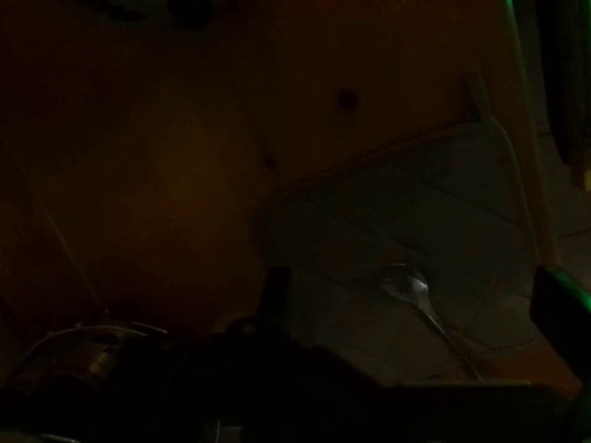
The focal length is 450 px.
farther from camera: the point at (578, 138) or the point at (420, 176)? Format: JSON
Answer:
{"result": "point at (578, 138)"}
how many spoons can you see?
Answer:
just one
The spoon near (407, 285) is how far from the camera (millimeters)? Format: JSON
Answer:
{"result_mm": 370}
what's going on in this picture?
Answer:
it's a dim view from a gripper's camera of a metal spoon lying on a greyish quilted mat, on a brown wooden-looking surface.
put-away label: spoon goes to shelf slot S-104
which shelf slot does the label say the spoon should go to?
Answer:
the label says it goes to slot S-104.
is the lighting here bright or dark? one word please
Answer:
dark
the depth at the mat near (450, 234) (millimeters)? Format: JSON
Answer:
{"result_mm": 355}
